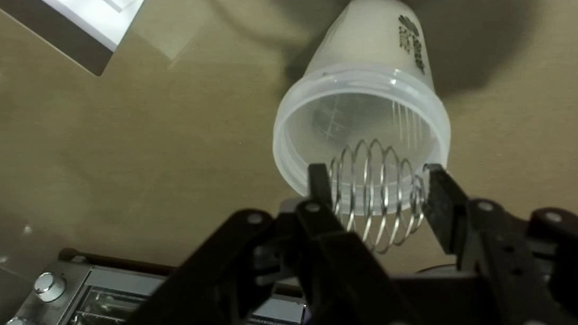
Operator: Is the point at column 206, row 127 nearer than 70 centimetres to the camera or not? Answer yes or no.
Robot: yes
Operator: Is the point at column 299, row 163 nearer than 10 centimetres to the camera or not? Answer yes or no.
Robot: no
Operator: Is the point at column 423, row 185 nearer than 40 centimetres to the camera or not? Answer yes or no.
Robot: yes
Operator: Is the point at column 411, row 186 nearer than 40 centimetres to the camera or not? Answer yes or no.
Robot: yes
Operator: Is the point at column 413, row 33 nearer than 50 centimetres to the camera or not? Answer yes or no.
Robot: yes
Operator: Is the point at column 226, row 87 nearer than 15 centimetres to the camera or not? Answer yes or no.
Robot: no
